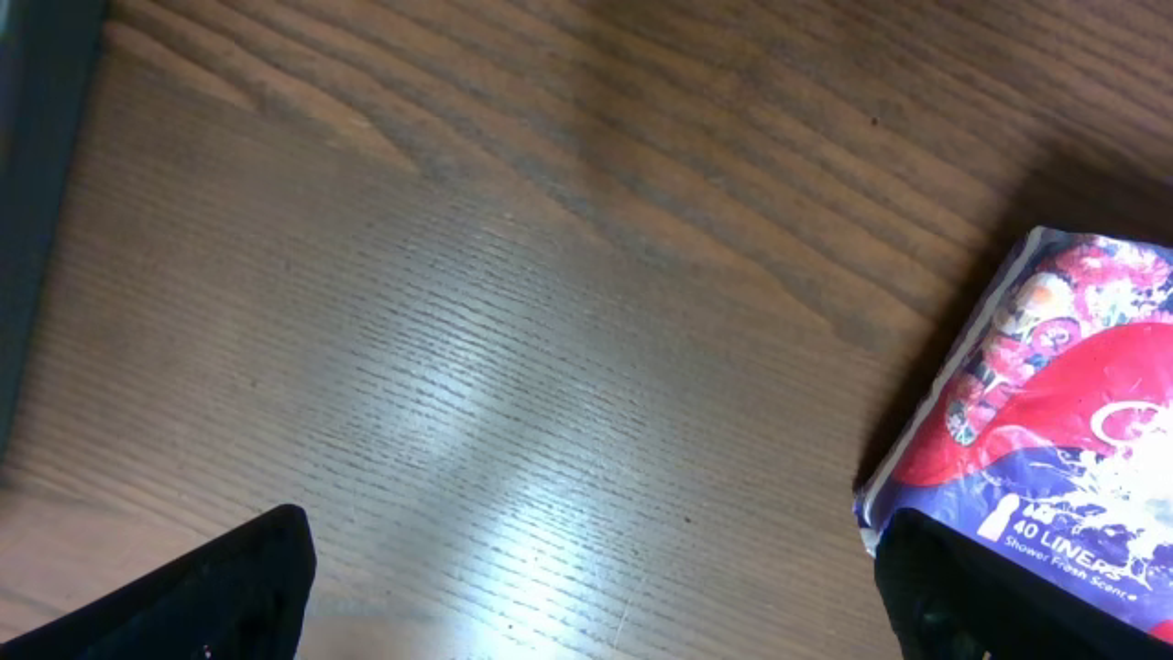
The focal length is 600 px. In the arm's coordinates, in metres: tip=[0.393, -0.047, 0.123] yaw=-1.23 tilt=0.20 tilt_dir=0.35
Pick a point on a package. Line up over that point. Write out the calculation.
Package: pixel (1029, 461)
Going straight down, the gripper lands at: (589, 330)
Gap right in the image ≈ 0.132 m
Gap up in the image ≈ -0.025 m
Image right, in the arm's axes = (cos(yaw), sin(yaw)) = (cos(-1.23), sin(-1.23)) = (0.334, -0.942)
Image up, in the arm's axes = (-sin(yaw), cos(yaw)) = (0.942, 0.334)
Move = gap right * image right + gap up * image up = 0.132 * (0.334, -0.942) + (-0.025) * (0.942, 0.334) = (0.021, -0.133) m
New position = tip + move = (0.393, -0.047) + (0.021, -0.133) = (0.414, -0.180) m
Distance to move = sqrt(0.021^2 + (-0.133)^2) = 0.135 m
Already lined up (within 0.02 m)? 0.135 >= 0.02, so no
